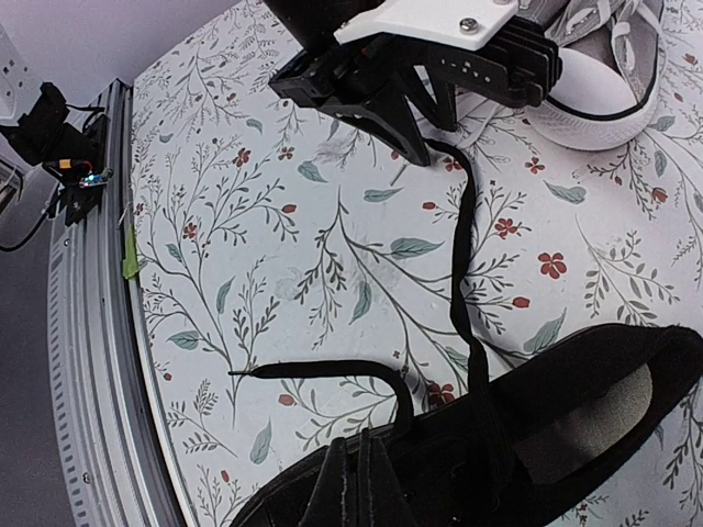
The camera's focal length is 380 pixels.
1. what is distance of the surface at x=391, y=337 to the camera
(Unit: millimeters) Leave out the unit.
208
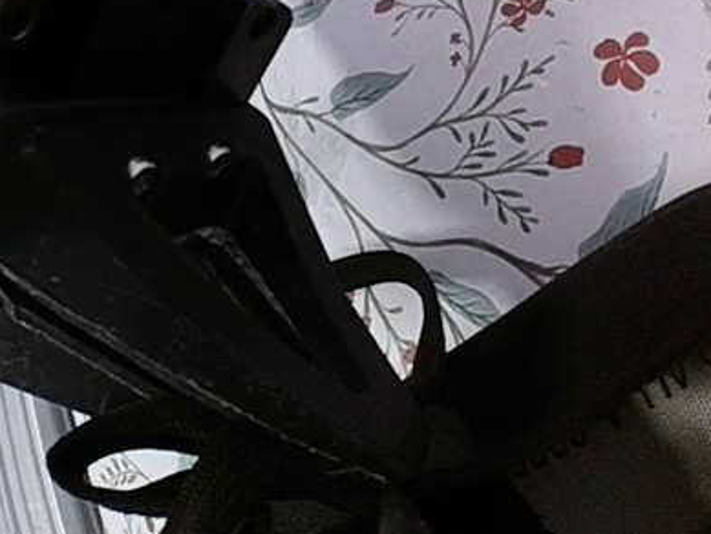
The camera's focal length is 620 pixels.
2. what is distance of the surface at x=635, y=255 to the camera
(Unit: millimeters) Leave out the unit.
100
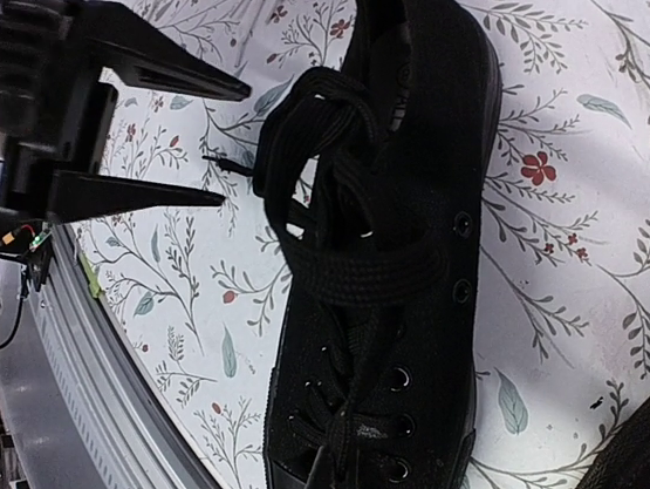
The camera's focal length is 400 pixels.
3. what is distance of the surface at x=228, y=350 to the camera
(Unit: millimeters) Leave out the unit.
222
